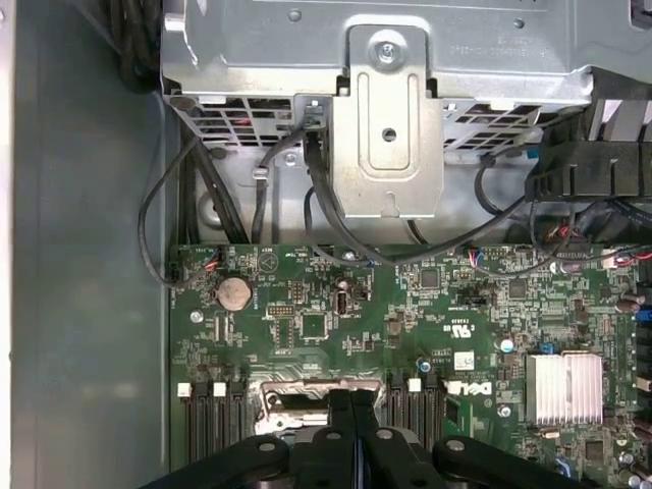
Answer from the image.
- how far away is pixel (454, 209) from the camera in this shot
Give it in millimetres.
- 273mm
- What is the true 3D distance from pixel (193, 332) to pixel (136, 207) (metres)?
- 0.086m
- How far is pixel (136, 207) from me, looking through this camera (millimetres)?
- 205mm
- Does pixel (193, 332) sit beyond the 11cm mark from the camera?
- Yes
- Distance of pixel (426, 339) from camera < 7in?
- No
